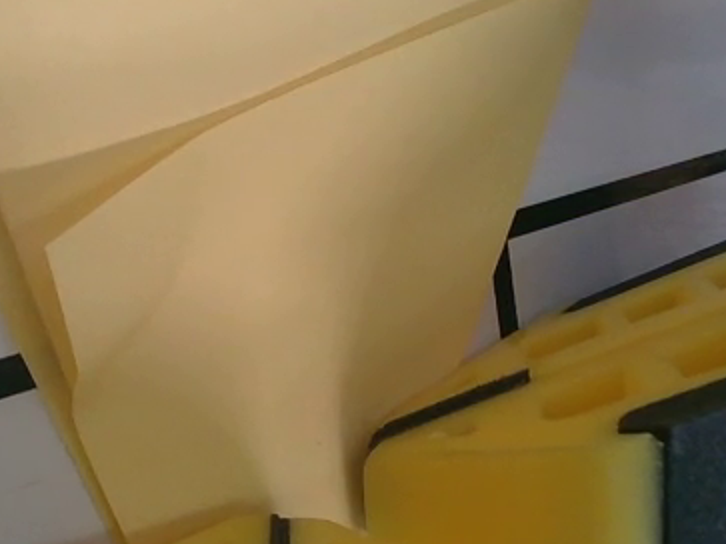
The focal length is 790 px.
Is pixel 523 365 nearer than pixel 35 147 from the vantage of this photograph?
No

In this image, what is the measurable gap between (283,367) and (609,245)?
0.065m

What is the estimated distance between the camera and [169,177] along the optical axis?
8.4 centimetres

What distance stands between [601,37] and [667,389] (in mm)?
71

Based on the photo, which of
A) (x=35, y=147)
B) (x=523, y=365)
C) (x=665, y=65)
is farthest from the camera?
(x=665, y=65)

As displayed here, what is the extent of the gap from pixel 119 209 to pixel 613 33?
89 mm

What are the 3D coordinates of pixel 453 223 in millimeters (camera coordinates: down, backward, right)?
(-7, -112, 12)

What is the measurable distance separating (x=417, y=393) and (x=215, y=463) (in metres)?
0.032

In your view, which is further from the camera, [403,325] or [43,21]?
[403,325]

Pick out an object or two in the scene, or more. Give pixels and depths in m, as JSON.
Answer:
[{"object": "paper", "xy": [273, 129], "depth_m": 0.092}]

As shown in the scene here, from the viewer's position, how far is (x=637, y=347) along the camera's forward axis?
9.4 centimetres

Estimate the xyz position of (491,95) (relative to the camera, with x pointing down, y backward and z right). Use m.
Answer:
(-0.025, -0.115, 0.018)

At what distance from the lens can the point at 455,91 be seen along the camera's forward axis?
11.0cm

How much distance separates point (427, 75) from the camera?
0.351 ft

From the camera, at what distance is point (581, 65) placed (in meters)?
0.128

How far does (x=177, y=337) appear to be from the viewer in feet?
0.279

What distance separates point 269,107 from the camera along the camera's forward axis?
0.092 meters

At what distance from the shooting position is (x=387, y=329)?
0.105 m
